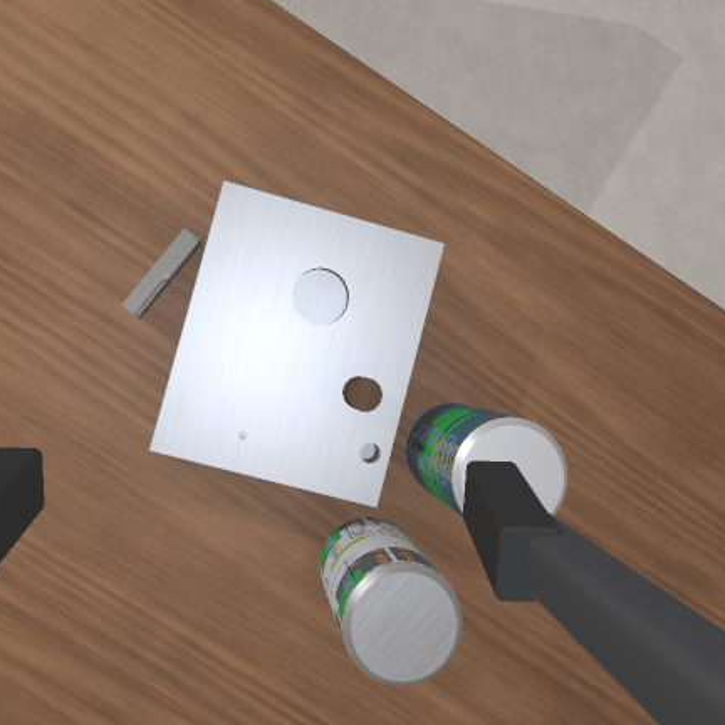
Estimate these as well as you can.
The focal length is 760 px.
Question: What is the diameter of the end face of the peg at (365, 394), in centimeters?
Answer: 2.1

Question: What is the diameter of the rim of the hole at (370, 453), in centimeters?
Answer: 1.3

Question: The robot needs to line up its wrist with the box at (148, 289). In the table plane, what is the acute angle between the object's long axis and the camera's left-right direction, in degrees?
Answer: 52

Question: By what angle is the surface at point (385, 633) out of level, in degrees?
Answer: 0

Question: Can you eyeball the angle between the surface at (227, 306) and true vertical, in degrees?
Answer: 90

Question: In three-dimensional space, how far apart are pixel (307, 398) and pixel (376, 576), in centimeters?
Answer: 12.1

